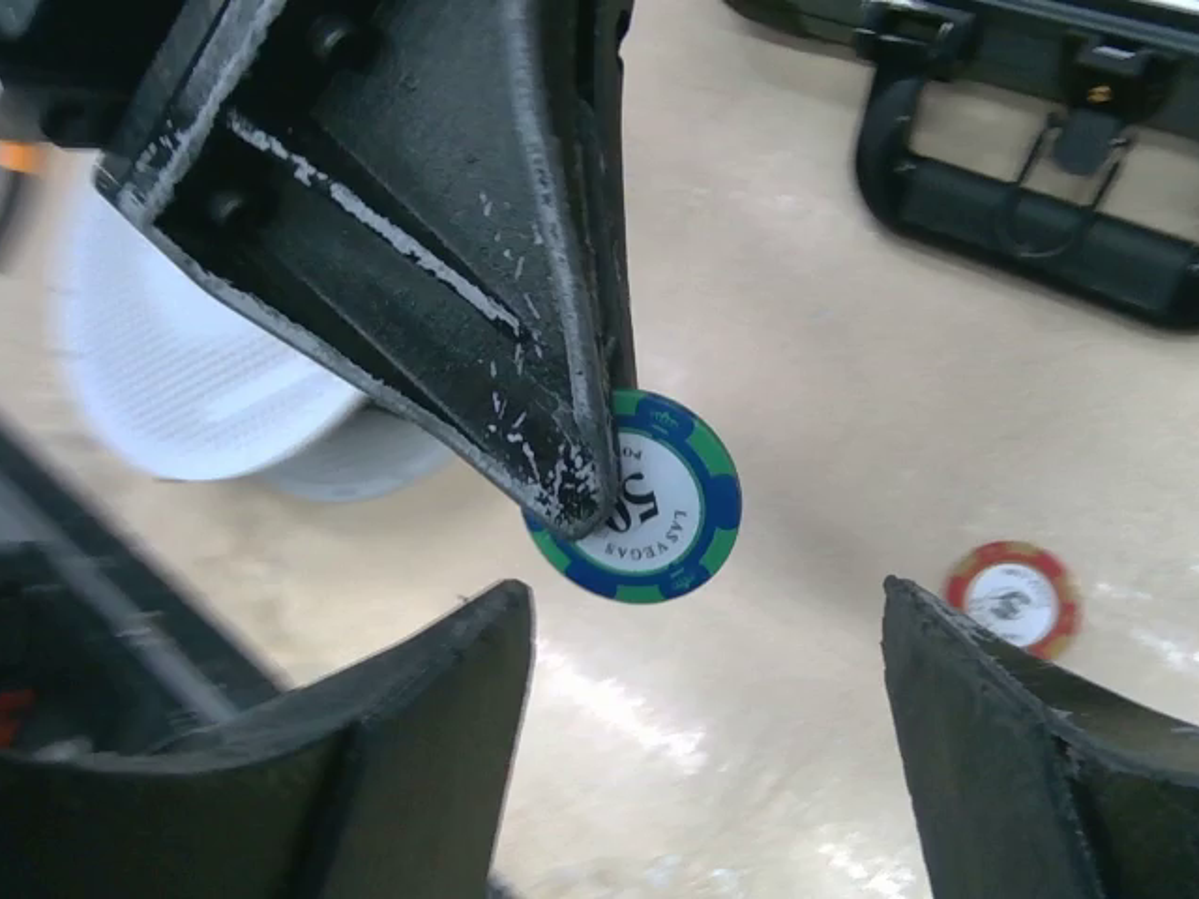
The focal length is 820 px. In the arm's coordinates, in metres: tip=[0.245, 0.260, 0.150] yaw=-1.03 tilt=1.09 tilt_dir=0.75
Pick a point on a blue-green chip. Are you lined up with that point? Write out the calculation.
Blue-green chip: pixel (647, 560)
Where the gripper would land, going straight down: (703, 604)
Error right in the image ≈ -0.006 m
Error up in the image ≈ 0.007 m
Image right, in the arm's axes = (cos(yaw), sin(yaw)) = (cos(-1.03), sin(-1.03)) = (0.515, -0.857)
Image up, in the arm's axes = (-sin(yaw), cos(yaw)) = (0.857, 0.515)
Move = error right × image right + error up × image up = -0.006 × (0.515, -0.857) + 0.007 × (0.857, 0.515) = (0.003, 0.009) m
Goal = tip + move = (0.245, 0.260) + (0.003, 0.009) = (0.248, 0.269) m
Length of the move = √(0.003² + 0.009²) = 0.009 m
Lined up (within 0.02 m)? 0.009 < 0.02, so yes
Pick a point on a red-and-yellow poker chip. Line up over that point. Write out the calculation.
Red-and-yellow poker chip: pixel (1010, 585)
Where the gripper would land, going straight down: (703, 604)
Error right in the image ≈ 0.050 m
Error up in the image ≈ 0.014 m
Image right, in the arm's axes = (cos(yaw), sin(yaw)) = (cos(-1.03), sin(-1.03)) = (0.515, -0.857)
Image up, in the arm's axes = (-sin(yaw), cos(yaw)) = (0.857, 0.515)
Move = error right × image right + error up × image up = 0.050 × (0.515, -0.857) + 0.014 × (0.857, 0.515) = (0.038, -0.036) m
Goal = tip + move = (0.245, 0.260) + (0.038, -0.036) = (0.283, 0.224) m
Length of the move = √(0.038² + (-0.036)²) = 0.052 m
Lined up before the move (within 0.02 m)? 0.052 ≥ 0.02, so no
